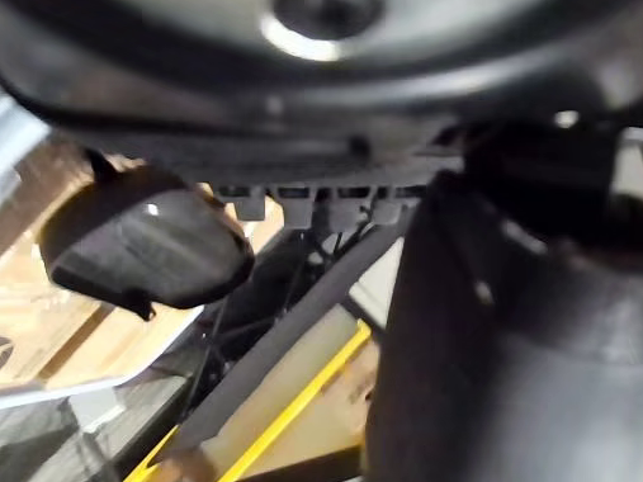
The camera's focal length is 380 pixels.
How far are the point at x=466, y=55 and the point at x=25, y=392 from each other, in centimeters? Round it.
56

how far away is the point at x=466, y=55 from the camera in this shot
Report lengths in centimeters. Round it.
4

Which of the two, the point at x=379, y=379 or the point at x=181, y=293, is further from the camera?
point at x=181, y=293

